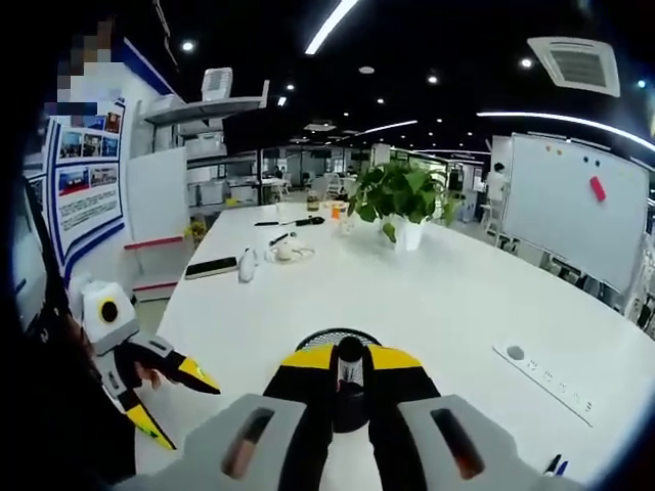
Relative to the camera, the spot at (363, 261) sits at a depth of 65.0 centimeters.
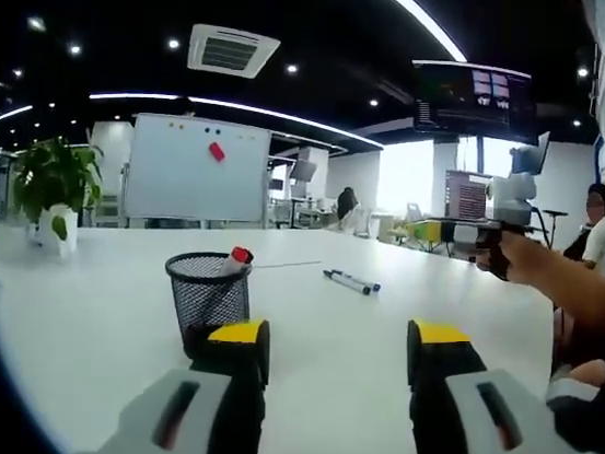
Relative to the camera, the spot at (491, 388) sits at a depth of 4.0 centimeters.
